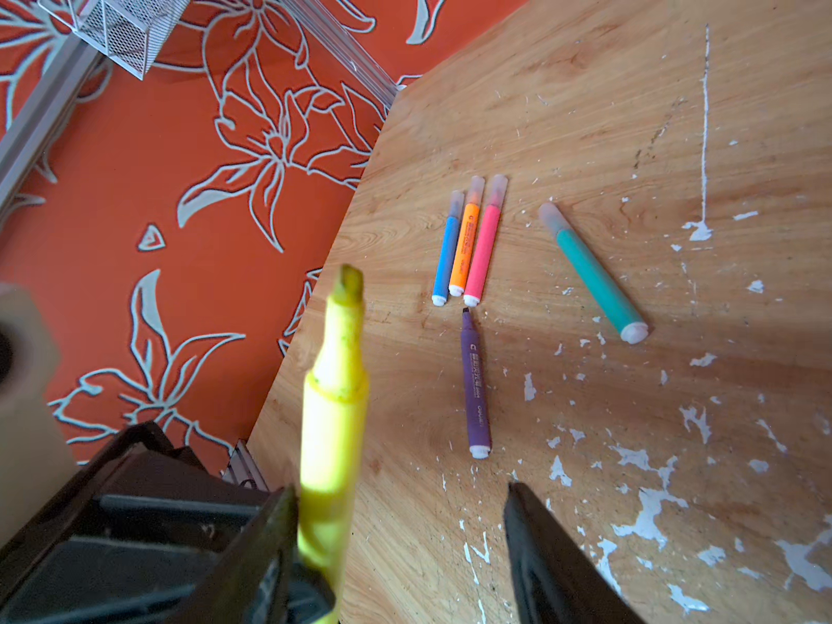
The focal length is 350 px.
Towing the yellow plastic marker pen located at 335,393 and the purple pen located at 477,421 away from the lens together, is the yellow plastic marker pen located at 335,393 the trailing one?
yes
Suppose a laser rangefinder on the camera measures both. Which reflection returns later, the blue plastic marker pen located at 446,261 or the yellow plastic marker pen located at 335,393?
the blue plastic marker pen
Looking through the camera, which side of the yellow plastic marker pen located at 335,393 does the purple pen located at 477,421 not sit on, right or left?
left
